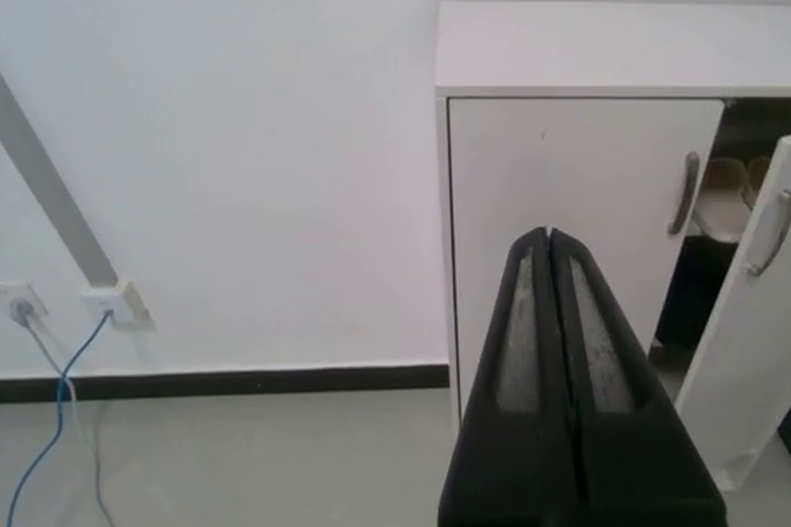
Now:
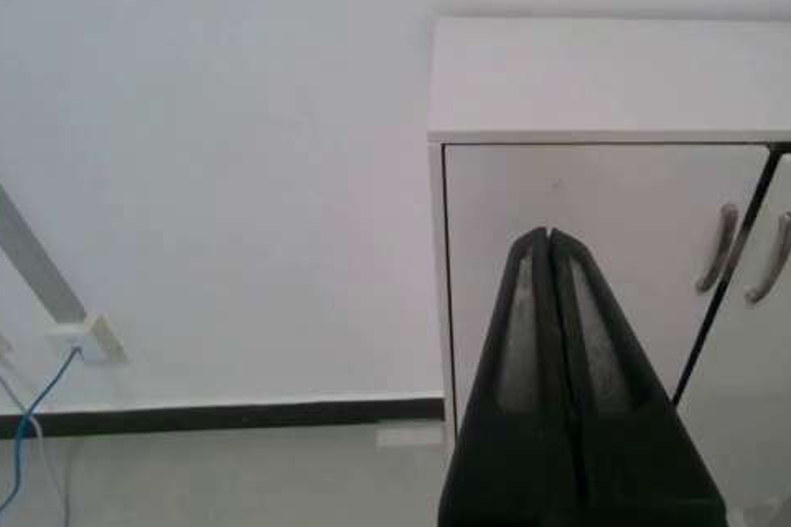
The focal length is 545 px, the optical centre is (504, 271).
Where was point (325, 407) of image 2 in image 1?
[335, 373]
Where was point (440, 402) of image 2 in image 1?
[445, 369]
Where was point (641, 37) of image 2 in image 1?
[621, 16]
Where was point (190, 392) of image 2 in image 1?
[210, 358]
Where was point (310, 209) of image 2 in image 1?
[325, 179]
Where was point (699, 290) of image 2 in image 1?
[670, 233]
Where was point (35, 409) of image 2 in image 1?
[68, 372]
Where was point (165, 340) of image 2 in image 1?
[189, 305]
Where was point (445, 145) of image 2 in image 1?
[450, 99]
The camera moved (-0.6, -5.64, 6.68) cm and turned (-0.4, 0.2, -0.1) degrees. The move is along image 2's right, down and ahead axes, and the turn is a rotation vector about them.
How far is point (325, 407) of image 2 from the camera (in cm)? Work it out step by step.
Same point in image 1: (335, 373)
Lens distortion: small
Corrected for the turn = (335, 373) rotated by (0.4, -0.2, 0.1) degrees = (333, 369)
Shift in y = 369 − 407 = -38 px
Pixels from centre = 369 − 271 = 98 px
Depth = (focal length × move down − pixels from centre × move ahead) / shift = (545 × (-5.64) − 98 × 6.68) / (-38) = (-3073.8 − 654.64) / (-38) = -3728.44 / (-38) = 98.1 cm
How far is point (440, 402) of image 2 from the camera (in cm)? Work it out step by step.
Same point in image 1: (445, 369)
Lens distortion: small
Corrected for the turn = (445, 369) rotated by (0.4, -0.2, 0.1) degrees = (443, 365)
Shift in y = 365 − 402 = -37 px
Pixels from centre = 365 − 271 = 94 px
Depth = (focal length × move down − pixels from centre × move ahead) / shift = (545 × (-5.64) − 94 × 6.68) / (-37) = (-3073.8 − 627.92) / (-37) = -3701.72 / (-37) = 100.0 cm
